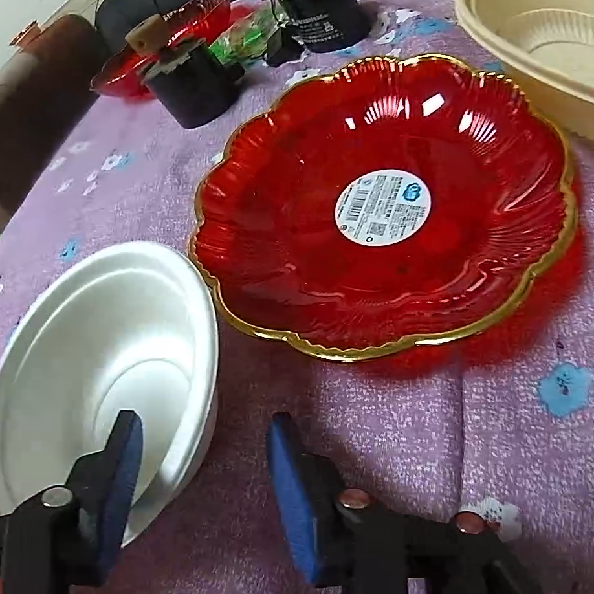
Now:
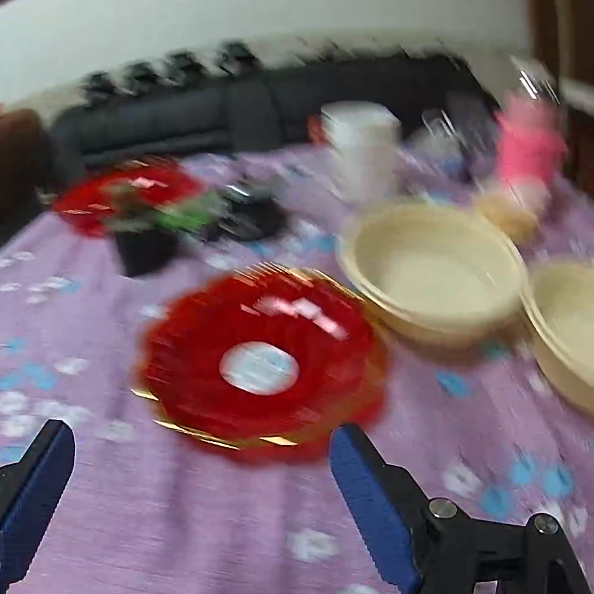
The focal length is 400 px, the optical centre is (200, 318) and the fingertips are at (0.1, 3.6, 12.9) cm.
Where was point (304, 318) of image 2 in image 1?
[432, 119]
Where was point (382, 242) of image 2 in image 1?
[508, 8]
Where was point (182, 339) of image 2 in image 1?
[248, 182]
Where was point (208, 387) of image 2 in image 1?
[310, 251]
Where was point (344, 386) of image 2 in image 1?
[525, 221]
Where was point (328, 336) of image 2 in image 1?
[477, 141]
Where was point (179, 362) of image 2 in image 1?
[254, 217]
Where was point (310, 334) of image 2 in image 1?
[448, 143]
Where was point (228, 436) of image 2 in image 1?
[352, 335]
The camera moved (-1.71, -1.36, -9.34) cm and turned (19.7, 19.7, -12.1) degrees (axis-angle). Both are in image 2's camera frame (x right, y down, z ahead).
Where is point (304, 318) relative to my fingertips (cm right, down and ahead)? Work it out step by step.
Match in image 1: (432, 119)
Lens distortion: too large to triangulate
Estimated depth ≈ 27.0 cm
Right of the camera ≈ 7.2 cm
Down from the camera ≈ 0.0 cm
Offset = (right, down, depth) - fingertips = (7.2, 0.0, 27.0) - (0.1, 3.6, 12.9) = (7.1, -3.6, 14.1) cm
Would closing now pinch that exact spot? no
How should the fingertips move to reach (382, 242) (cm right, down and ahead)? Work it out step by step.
Match in image 1: (508, 8)
Lens distortion: too large to triangulate
Estimated depth ≈ 28.5 cm
Right of the camera ≈ 14.2 cm
Down from the camera ≈ -5.9 cm
Offset = (right, down, depth) - fingertips = (14.2, -5.9, 28.5) - (0.1, 3.6, 12.9) = (14.1, -9.5, 15.6) cm
Would closing now pinch that exact spot? no
